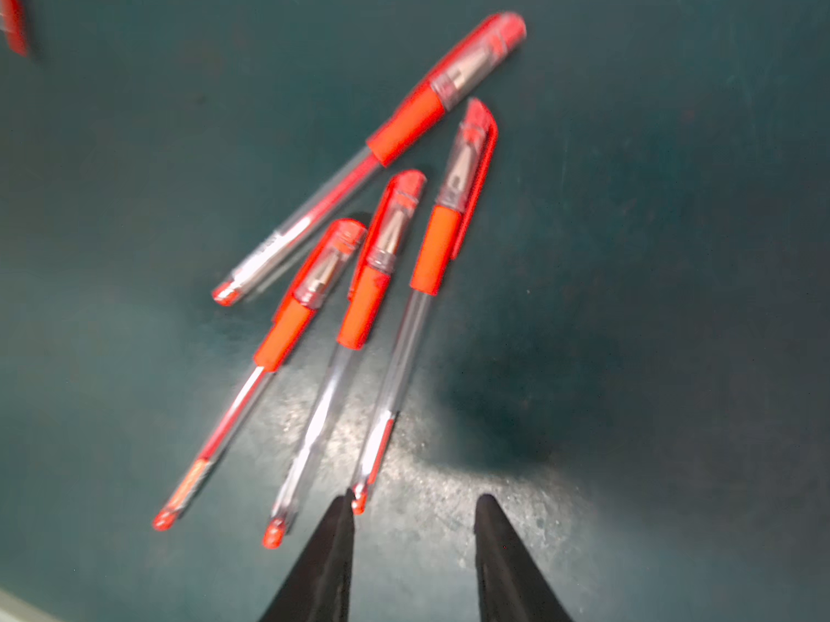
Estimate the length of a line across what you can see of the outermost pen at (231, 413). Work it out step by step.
Real span ~ 15.2 cm
Edge pixels: (158, 530), (353, 219)
Span in the image = sqrt((353 - 158)**2 + (530 - 219)**2) = 367 px
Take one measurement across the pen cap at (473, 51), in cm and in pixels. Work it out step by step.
Real span ~ 1.4 cm
Edge pixels: (463, 41), (491, 70)
Span in the image = sqrt((491 - 463)**2 + (70 - 41)**2) = 40 px
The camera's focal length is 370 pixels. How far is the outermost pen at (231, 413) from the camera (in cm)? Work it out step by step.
Depth = focal length * real span / span in the image = 370 * 15.2 / 367 = 15.3 cm
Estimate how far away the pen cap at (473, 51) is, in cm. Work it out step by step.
Depth = focal length * real span / span in the image = 370 * 1.4 / 40 = 12.9 cm
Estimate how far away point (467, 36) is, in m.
0.138
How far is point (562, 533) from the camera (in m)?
0.135
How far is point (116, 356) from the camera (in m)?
0.170
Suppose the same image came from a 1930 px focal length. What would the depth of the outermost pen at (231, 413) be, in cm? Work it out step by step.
Depth = focal length * real span / span in the image = 1930 * 15.2 / 367 = 79.9 cm
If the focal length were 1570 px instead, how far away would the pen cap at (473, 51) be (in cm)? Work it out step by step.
Depth = focal length * real span / span in the image = 1570 * 1.4 / 40 = 55.0 cm
